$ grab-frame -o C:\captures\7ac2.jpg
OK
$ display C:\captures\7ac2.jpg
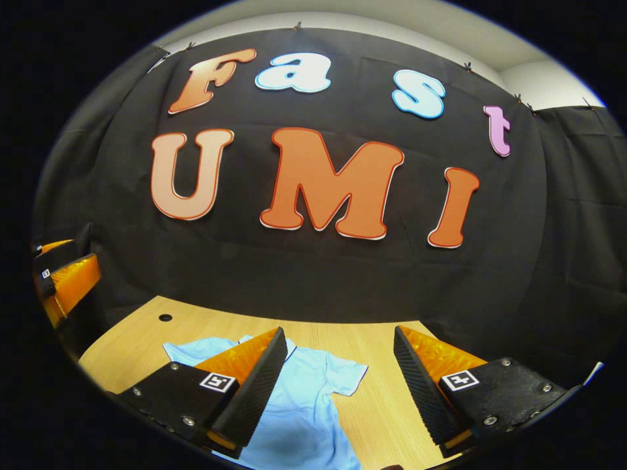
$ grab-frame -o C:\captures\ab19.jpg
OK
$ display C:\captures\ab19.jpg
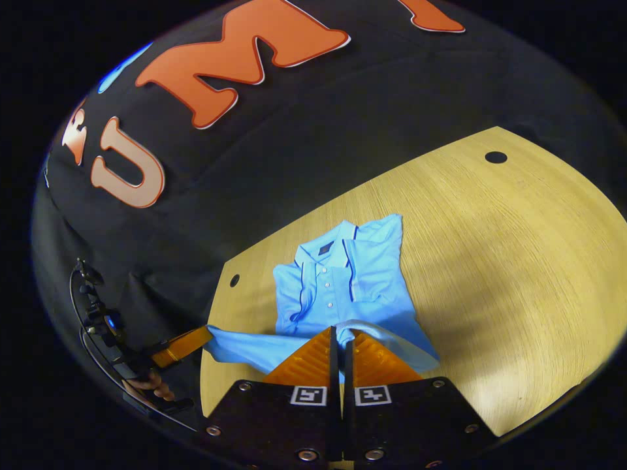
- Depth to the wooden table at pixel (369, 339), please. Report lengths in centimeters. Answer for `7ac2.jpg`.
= 58.3
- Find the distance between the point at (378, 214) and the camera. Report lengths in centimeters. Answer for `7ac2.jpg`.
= 55.2
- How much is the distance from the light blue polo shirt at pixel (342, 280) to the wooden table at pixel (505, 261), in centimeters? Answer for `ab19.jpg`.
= 27.5
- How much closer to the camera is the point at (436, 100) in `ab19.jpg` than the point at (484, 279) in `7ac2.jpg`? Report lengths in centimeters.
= 29.4
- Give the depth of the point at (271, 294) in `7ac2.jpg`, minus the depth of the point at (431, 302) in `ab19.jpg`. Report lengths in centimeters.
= 39.9
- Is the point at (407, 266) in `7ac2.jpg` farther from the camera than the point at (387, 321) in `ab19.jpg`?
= Yes
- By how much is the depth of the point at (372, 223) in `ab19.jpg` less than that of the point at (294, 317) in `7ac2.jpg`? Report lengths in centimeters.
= 25.7
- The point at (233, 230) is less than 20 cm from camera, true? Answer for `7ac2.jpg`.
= No
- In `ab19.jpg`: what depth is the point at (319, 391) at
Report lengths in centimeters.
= 6.3
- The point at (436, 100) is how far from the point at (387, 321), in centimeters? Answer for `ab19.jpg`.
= 49.4
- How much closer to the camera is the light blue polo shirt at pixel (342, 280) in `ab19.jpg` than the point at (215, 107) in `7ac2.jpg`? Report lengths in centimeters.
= 9.6
